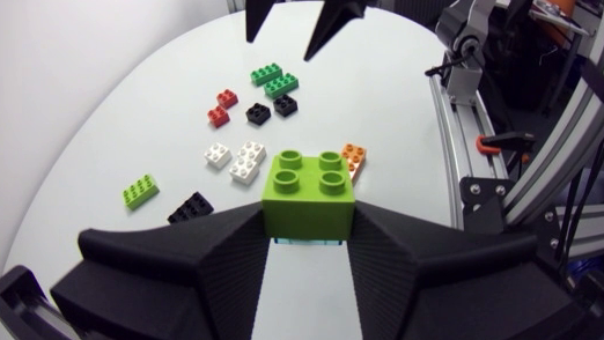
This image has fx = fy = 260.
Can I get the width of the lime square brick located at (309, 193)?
3.1 cm.
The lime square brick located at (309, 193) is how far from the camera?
8.9 cm.
